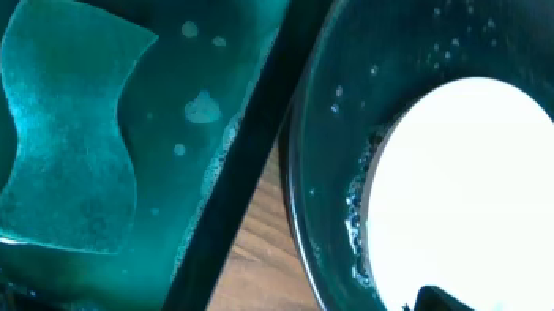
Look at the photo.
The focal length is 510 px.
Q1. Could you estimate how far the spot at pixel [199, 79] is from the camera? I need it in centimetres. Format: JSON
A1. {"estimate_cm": 28.4}

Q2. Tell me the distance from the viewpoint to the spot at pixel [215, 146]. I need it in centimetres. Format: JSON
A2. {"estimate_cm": 28.8}

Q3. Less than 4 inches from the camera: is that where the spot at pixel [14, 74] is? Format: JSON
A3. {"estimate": false}

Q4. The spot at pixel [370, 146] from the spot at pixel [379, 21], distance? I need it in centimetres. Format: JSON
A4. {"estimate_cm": 8.0}

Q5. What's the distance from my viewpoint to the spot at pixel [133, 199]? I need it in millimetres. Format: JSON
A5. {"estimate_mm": 267}

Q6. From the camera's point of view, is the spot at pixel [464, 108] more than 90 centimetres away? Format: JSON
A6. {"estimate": false}

